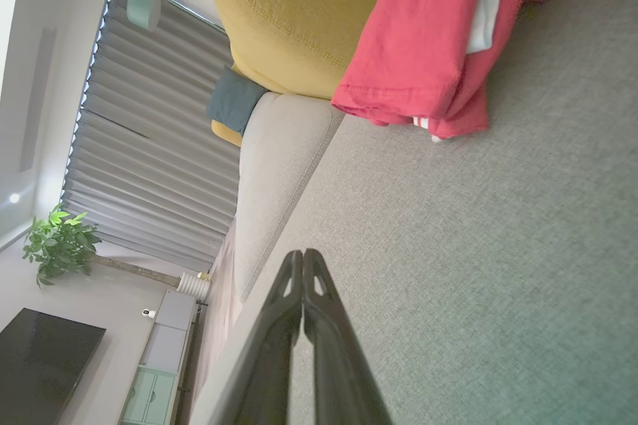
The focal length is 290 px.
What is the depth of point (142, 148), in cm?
345.9
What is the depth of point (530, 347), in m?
0.115
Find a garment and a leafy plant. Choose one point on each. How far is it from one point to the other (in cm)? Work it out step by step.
Garment: pixel (413, 65), depth ≈ 17.8 cm
Leafy plant: pixel (61, 241), depth ≈ 291.2 cm
Difference across the image ≈ 251.5 cm
Depth difference = 291.2 - 17.8 = 273.4 cm
Straight-line distance = √(difference across the image² + depth difference²) = √(251.5² + 273.4²) = 371.5 cm
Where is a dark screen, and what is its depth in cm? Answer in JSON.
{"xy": [16, 366], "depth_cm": 205.7}
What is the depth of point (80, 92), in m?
3.056
